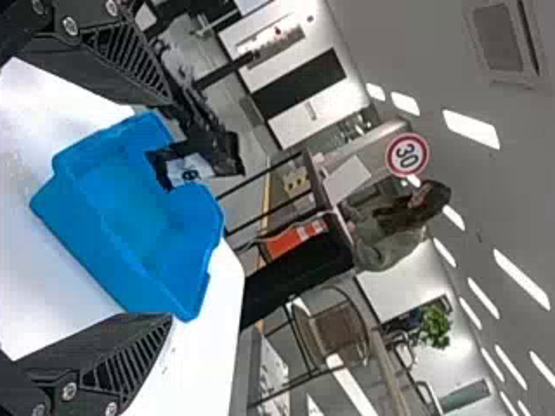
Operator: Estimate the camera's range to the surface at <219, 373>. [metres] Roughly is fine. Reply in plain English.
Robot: 0.6 metres.
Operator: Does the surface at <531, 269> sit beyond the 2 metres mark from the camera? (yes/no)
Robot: Yes.
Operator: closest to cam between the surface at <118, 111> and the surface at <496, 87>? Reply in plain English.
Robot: It's the surface at <118, 111>.
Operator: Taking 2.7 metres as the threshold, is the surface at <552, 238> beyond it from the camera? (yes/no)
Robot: Yes.
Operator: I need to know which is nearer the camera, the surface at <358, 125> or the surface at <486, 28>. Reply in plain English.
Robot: It looks like the surface at <486, 28> is nearer.
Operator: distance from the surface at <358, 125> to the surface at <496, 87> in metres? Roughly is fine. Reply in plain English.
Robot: About 3.3 metres, straight-line.
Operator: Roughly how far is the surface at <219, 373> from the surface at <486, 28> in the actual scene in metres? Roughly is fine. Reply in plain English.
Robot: Around 3.3 metres, point to point.
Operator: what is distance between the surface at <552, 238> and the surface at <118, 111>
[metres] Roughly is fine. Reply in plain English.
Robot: Roughly 4.0 metres.
